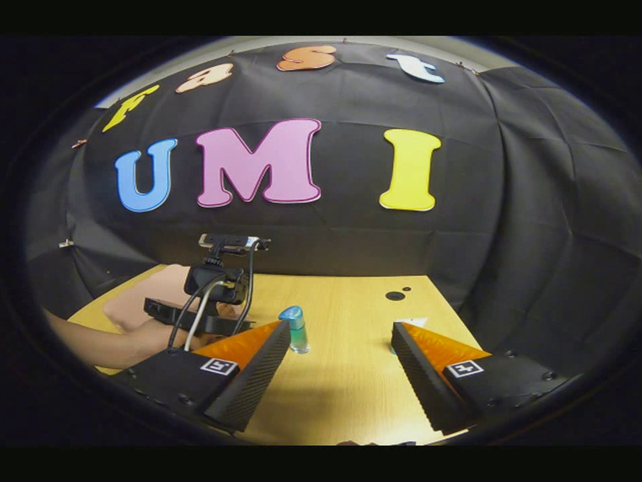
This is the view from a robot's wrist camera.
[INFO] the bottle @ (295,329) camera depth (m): 0.326
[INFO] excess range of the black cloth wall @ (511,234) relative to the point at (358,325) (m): 0.072
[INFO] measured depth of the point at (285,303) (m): 0.529
